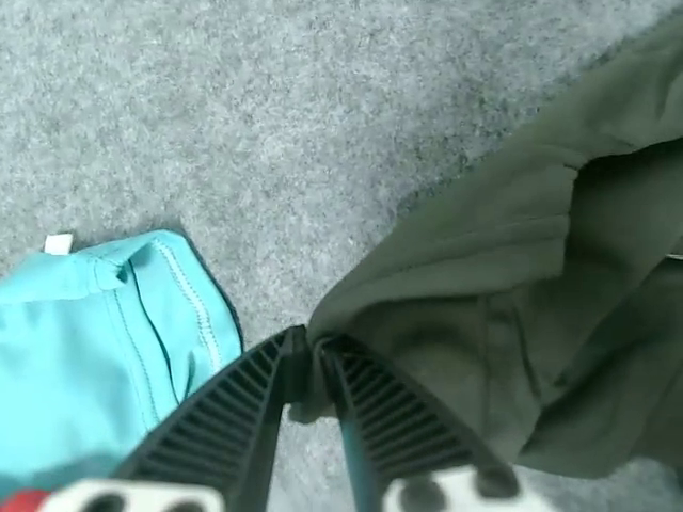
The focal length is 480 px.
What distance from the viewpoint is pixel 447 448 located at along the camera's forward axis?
0.085 meters

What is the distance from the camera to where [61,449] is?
0.736 feet

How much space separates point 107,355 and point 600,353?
0.660 feet

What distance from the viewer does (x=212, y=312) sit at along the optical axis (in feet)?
0.693

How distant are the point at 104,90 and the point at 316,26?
9.1 cm

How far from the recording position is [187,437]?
9.0 cm

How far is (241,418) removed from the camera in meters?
0.096

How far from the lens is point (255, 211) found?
20.3cm

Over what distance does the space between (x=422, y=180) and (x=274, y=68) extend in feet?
0.243

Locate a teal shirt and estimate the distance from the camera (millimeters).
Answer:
(84, 340), 217 millimeters

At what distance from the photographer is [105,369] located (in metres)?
0.217

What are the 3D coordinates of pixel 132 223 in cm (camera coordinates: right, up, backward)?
(-8.6, 1.2, -21.0)

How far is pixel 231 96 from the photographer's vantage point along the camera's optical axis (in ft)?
0.649

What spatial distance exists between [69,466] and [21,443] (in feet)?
0.083

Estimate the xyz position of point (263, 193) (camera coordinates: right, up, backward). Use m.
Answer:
(-0.029, 0.024, -0.202)
